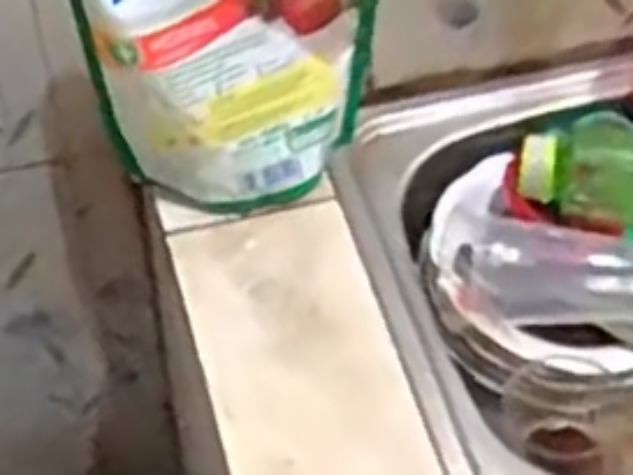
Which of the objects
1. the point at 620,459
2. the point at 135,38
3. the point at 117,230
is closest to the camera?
the point at 135,38

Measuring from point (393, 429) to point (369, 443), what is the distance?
1.8cm

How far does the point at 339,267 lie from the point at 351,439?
131 millimetres

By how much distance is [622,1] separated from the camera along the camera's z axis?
1.084m

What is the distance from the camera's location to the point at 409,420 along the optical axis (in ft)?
2.899

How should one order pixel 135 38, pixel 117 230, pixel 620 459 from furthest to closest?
pixel 117 230 > pixel 620 459 > pixel 135 38

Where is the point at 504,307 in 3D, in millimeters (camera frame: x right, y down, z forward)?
(134, 50, 991)

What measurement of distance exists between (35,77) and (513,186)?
353 millimetres

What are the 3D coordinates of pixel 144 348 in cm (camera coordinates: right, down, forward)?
(-15.9, 10.3, 125.1)

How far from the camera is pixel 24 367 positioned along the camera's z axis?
3.974 feet

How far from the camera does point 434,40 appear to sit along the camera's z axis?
3.392 feet

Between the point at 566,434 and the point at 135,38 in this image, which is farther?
the point at 566,434

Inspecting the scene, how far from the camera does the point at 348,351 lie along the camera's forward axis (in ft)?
2.992

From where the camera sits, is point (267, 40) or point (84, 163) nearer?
point (267, 40)

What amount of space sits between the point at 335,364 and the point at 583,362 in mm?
188

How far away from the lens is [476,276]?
993 mm

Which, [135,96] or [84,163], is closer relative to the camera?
[135,96]

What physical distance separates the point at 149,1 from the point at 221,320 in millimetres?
220

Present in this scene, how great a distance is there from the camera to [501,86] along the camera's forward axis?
105.6 cm

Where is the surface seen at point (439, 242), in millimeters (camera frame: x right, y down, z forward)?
(88, 3, 997)

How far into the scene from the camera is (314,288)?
934 millimetres

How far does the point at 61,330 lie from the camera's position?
1.189m

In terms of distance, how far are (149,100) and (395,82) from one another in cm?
20.4
